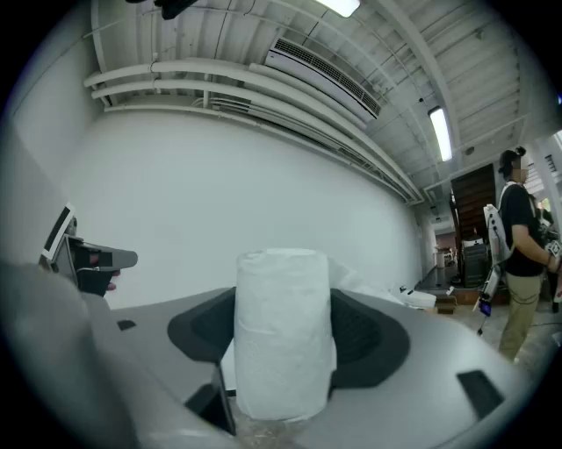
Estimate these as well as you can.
Q: camera to pixel (x=205, y=169) distance pls
Answer in cm.
A: 93.0cm
Q: How far does the camera sit from pixel (x=225, y=172)? Answer in cm.
A: 99.4cm
Q: So how far away from us is pixel (x=254, y=175) in this picture? Answer in cm.
A: 109.9cm
Q: How far is pixel (x=317, y=210) from me, looking through this camera? Answer in cm.
A: 131.1cm
Q: Pixel (x=291, y=144) — depth? Answer in cm.
A: 139.5cm
Q: Quick check: how far is pixel (x=217, y=145) from pixel (x=254, y=175)? Answer in cm.
A: 44.9cm
Q: Which has the larger distance to the camera, pixel (x=291, y=149) or pixel (x=217, y=145)?
A: pixel (x=291, y=149)
